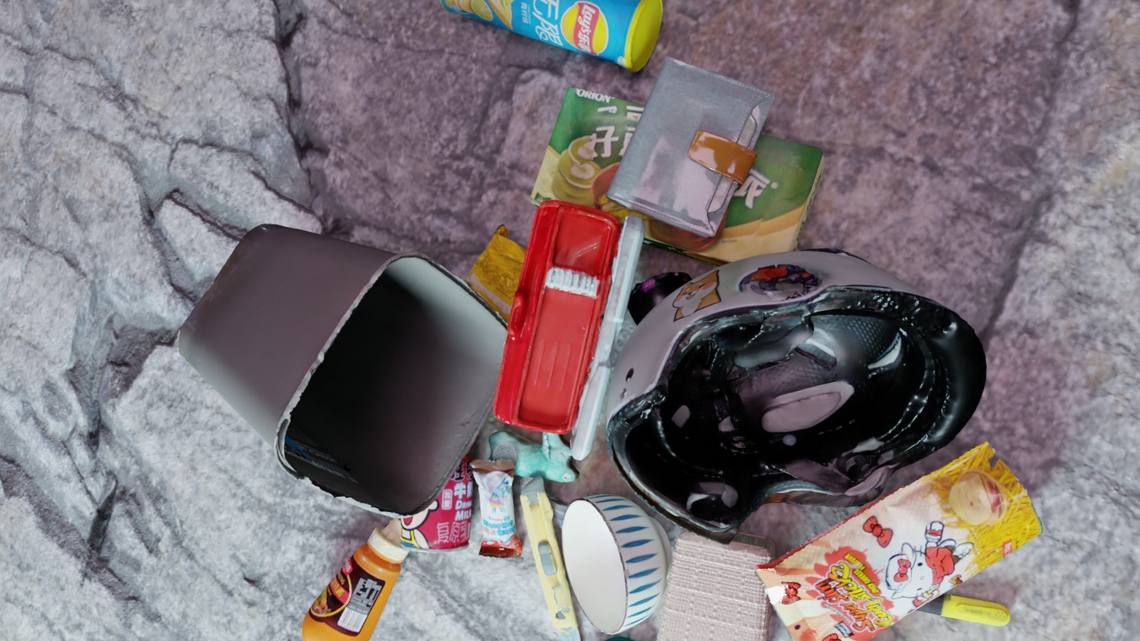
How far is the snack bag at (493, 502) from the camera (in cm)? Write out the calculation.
Edge pixels: (491, 460), (500, 557)
Actual size: about 9.2 cm
Size in the image = sqrt((500 - 491)^2 + (557 - 460)^2) = 97 px
Focal length: about 820 px
Distance = focal length * actual size / size in the image = 820 * 9.2 / 97 = 77.8 cm
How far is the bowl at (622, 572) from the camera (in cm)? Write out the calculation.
Edge pixels: (614, 494), (614, 633)
Actual size: about 12.1 cm
Size in the image = 633 - 494 = 139 px
Distance = focal length * actual size / size in the image = 820 * 12.1 / 139 = 71.4 cm
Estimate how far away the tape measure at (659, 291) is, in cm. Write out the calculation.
Edge pixels: (633, 321), (689, 274)
Actual size: about 6.5 cm
Size in the image = sqrt((689 - 633)^2 + (321 - 274)^2) = 73 px
Distance = focal length * actual size / size in the image = 820 * 6.5 / 73 = 73.0 cm
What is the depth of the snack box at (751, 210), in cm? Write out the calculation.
Edge pixels: (546, 149), (807, 214)
Actual size: about 24.2 cm
Size in the image = sqrt((807 - 546)^2 + (214 - 149)^2) = 269 px
Distance = focal length * actual size / size in the image = 820 * 24.2 / 269 = 73.8 cm
